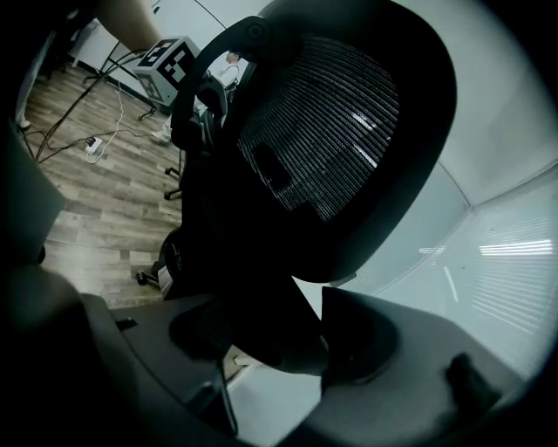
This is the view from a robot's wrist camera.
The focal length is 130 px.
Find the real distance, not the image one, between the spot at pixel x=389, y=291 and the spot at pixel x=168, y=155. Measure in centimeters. 294.0 cm
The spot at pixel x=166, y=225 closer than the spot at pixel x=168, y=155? Yes
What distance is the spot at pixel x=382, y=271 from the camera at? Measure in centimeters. 92.2 cm
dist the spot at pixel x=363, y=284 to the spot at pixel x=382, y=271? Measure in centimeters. 19.6 cm
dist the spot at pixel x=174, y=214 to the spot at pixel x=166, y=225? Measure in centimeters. 17.6 cm
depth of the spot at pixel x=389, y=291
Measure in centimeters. 84.8 cm
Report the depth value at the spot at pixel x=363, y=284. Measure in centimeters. 96.9 cm
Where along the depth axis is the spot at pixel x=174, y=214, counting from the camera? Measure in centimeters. 108.3 cm
